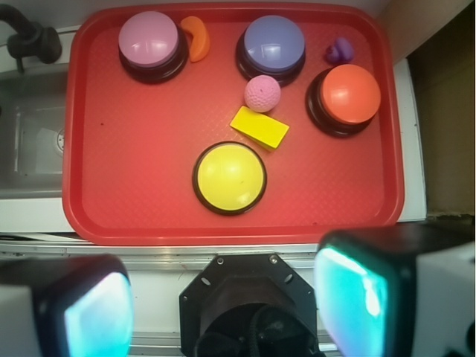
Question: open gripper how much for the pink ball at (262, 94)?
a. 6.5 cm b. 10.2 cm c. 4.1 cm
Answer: c

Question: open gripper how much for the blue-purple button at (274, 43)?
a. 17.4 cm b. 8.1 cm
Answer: b

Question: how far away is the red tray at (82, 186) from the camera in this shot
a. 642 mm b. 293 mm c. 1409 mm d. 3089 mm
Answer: b

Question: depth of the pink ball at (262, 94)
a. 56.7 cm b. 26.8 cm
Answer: b

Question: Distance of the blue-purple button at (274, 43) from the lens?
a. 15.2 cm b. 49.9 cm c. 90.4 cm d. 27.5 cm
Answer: d

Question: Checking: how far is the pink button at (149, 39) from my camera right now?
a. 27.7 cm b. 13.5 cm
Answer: a

